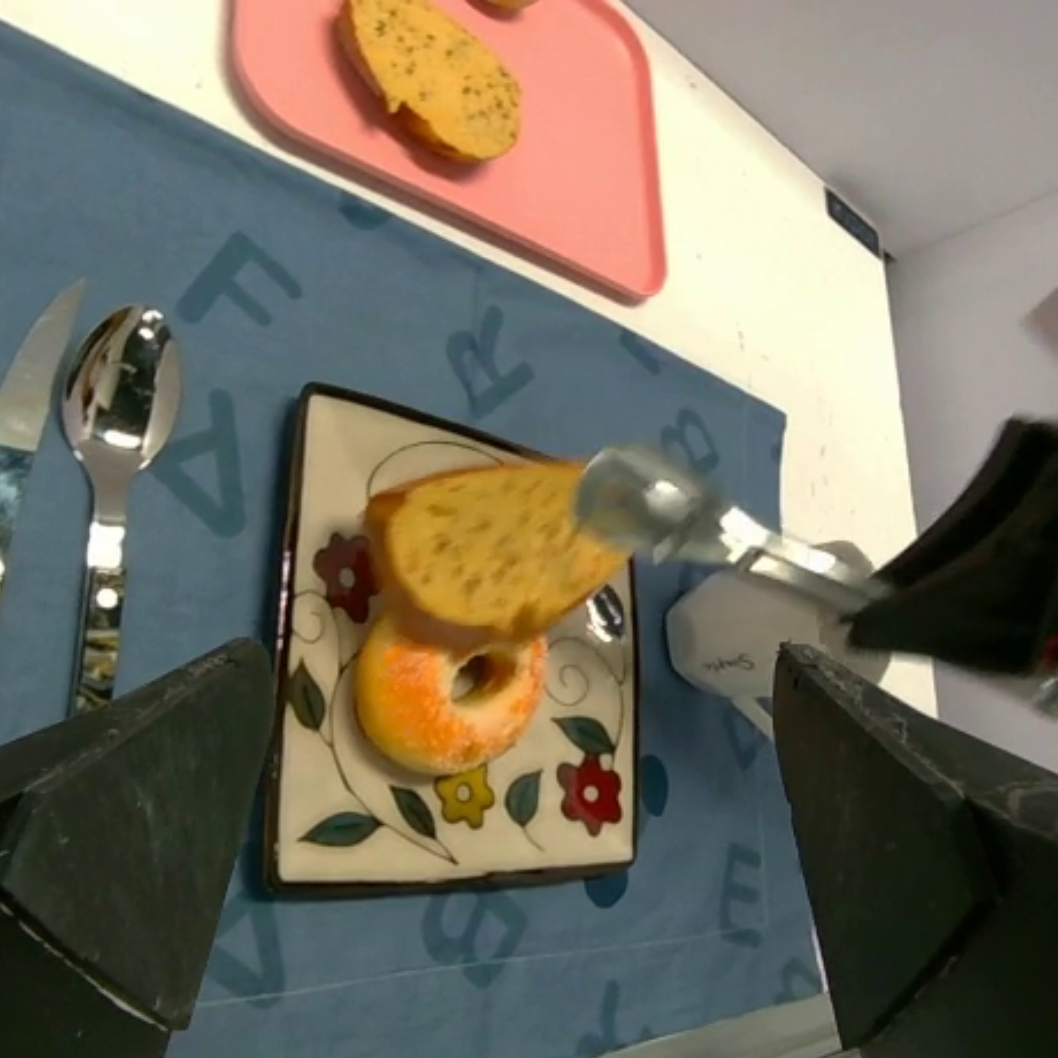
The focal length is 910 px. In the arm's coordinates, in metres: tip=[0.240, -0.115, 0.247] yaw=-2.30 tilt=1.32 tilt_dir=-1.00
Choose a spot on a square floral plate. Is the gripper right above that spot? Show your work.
Square floral plate: at (320, 691)
Spot straight below the gripper: (47, 757)
Offset right in the picture: about 0.095 m
Offset up in the picture: about 0.034 m
Picture right, in the arm's axes = (cos(yaw), sin(yaw)) = (cos(-2.30), sin(-2.30)) = (-0.666, -0.746)
Picture up, in the arm's axes = (-sin(yaw), cos(yaw)) = (0.746, -0.666)
Move = offset right * picture right + offset up * picture up = 0.095 * (-0.666, -0.746) + 0.034 * (0.746, -0.666) = (-0.038, -0.094) m
New position = tip + move = (0.240, -0.115) + (-0.038, -0.094) = (0.202, -0.209) m
Distance to move = sqrt((-0.038)^2 + (-0.094)^2) = 0.101 m
Lined up (within 0.02 m)? 0.101 >= 0.02, so no
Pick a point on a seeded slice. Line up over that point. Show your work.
Seeded slice: at (431, 47)
Spot straight below the gripper: (47, 757)
Offset right in the picture: about 0.112 m
Offset up in the picture: about 0.372 m
Picture right, in the arm's axes = (cos(yaw), sin(yaw)) = (cos(-2.30), sin(-2.30)) = (-0.666, -0.746)
Picture up, in the arm's axes = (-sin(yaw), cos(yaw)) = (0.746, -0.666)
Move = offset right * picture right + offset up * picture up = 0.112 * (-0.666, -0.746) + 0.372 * (0.746, -0.666) = (0.203, -0.331) m
New position = tip + move = (0.240, -0.115) + (0.203, -0.331) = (0.443, -0.446) m
Distance to move = sqrt(0.203^2 + (-0.331)^2) = 0.388 m
Lined up before moving (within 0.02 m)? 0.388 >= 0.02, so no
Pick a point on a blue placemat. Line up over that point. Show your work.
Blue placemat: at (247, 300)
Spot straight below the gripper: (47, 757)
Offset right in the picture: about 0.046 m
Offset up in the picture: about 0.201 m
Picture right, in the arm's axes = (cos(yaw), sin(yaw)) = (cos(-2.30), sin(-2.30)) = (-0.666, -0.746)
Picture up, in the arm's axes = (-sin(yaw), cos(yaw)) = (0.746, -0.666)
Move = offset right * picture right + offset up * picture up = 0.046 * (-0.666, -0.746) + 0.201 * (0.746, -0.666) = (0.119, -0.168) m
New position = tip + move = (0.240, -0.115) + (0.119, -0.168) = (0.359, -0.283) m
Distance to move = sqrt(0.119^2 + (-0.168)^2) = 0.206 m
Lined up before moving (within 0.02 m)? 0.206 >= 0.02, so no
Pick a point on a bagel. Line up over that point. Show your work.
Bagel: at (435, 709)
Spot straight below the gripper: (47, 757)
Offset right in the picture: about 0.132 m
Offset up in the picture: about 0.028 m
Picture right, in the arm's axes = (cos(yaw), sin(yaw)) = (cos(-2.30), sin(-2.30)) = (-0.666, -0.746)
Picture up, in the arm's axes = (-sin(yaw), cos(yaw)) = (0.746, -0.666)
Move = offset right * picture right + offset up * picture up = 0.132 * (-0.666, -0.746) + 0.028 * (0.746, -0.666) = (-0.067, -0.117) m
New position = tip + move = (0.240, -0.115) + (-0.067, -0.117) = (0.173, -0.232) m
Distance to move = sqrt((-0.067)^2 + (-0.117)^2) = 0.135 m
Lined up before moving (within 0.02 m)? 0.135 >= 0.02, so no
